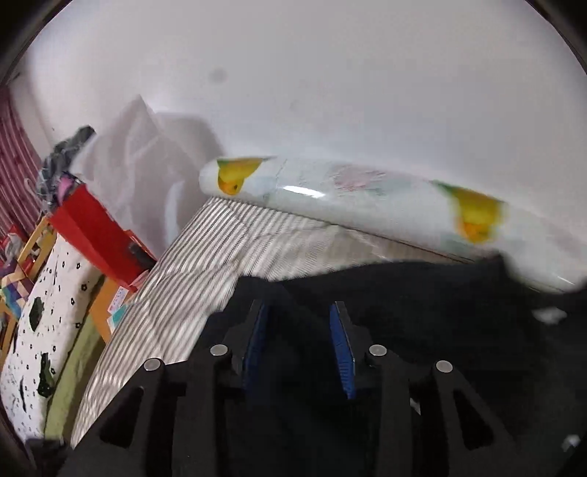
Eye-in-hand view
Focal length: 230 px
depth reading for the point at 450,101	4.6 inches
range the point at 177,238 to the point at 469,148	13.9 inches
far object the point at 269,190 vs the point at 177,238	the point at 177,238
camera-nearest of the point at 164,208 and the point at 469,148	the point at 469,148
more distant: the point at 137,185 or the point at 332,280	the point at 137,185
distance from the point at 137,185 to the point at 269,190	7.8 inches
